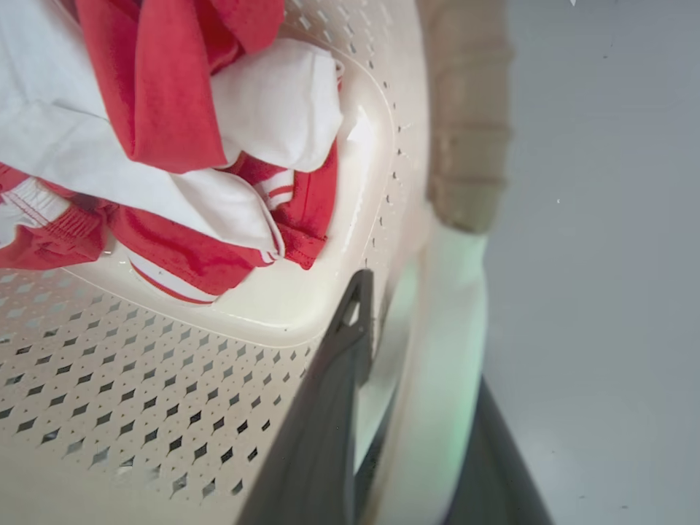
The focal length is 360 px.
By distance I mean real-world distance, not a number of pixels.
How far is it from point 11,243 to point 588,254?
19.24 inches

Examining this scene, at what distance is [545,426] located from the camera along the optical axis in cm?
44.1

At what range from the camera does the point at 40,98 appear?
16.3 cm

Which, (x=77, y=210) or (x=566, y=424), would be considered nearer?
(x=77, y=210)

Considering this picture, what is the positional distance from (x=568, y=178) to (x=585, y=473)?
1.304 feet

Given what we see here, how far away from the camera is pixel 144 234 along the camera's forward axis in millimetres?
221

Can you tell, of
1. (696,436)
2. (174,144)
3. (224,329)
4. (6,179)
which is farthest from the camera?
(696,436)

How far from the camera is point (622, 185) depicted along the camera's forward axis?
0.355 metres

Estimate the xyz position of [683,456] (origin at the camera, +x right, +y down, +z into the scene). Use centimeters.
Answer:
(43.9, 25.7, 41.8)

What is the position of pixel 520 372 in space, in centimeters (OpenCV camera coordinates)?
(21.1, 13.7, 42.7)

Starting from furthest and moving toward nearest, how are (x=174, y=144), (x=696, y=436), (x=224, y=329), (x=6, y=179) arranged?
1. (x=696, y=436)
2. (x=224, y=329)
3. (x=6, y=179)
4. (x=174, y=144)

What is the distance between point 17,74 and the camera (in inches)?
6.16

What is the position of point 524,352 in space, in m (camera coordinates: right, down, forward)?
(0.212, 0.110, 0.419)

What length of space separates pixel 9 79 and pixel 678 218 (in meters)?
0.540

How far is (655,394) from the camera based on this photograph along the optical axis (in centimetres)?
40.2

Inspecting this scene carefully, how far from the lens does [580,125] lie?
34.4cm

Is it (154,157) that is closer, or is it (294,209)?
(154,157)

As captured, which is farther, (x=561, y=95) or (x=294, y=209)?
(x=561, y=95)

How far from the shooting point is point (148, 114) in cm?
13.9

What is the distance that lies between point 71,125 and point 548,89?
1.255 ft

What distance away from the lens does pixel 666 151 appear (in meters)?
0.337

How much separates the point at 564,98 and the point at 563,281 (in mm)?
197

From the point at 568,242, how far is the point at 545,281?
0.051 m
